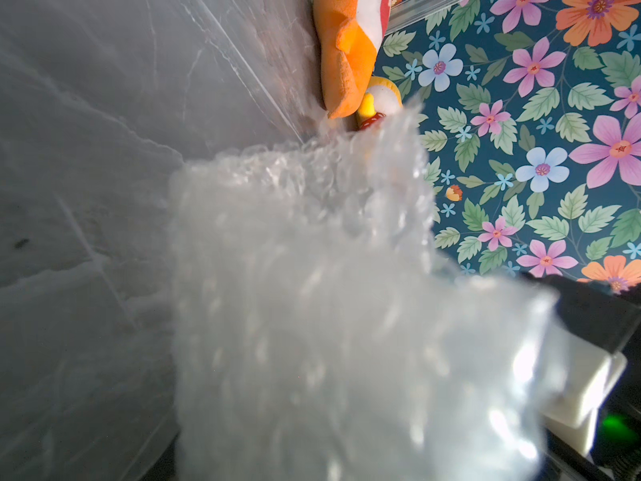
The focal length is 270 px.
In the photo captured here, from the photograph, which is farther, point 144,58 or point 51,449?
point 144,58

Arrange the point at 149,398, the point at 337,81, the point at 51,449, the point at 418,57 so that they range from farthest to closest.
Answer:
the point at 418,57
the point at 337,81
the point at 149,398
the point at 51,449

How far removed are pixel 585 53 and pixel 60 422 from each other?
83.4 cm

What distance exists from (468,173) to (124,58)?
690mm

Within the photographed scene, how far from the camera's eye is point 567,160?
58.3 centimetres

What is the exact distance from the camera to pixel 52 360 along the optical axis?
77 millimetres

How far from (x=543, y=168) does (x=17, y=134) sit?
0.780 m

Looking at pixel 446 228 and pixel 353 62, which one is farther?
pixel 446 228

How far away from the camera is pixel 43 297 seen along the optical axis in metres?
0.077

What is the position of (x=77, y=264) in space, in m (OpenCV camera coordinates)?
(-0.081, 0.008, 0.086)

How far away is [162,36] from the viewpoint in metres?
0.128

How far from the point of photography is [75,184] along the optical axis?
88mm

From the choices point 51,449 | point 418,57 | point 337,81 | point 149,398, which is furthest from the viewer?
point 418,57

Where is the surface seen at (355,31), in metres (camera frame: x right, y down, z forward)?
(0.037, -0.216, 0.301)

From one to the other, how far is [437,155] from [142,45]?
657mm

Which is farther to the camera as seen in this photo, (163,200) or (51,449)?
(163,200)

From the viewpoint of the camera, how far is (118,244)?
98 millimetres

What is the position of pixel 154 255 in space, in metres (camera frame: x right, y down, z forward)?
(-0.071, 0.006, 0.112)

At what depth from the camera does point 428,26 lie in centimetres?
60.5

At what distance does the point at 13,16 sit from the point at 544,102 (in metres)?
0.766

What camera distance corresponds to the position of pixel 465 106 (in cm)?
61.8

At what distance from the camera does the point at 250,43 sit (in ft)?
0.664

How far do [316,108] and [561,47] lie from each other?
560 mm
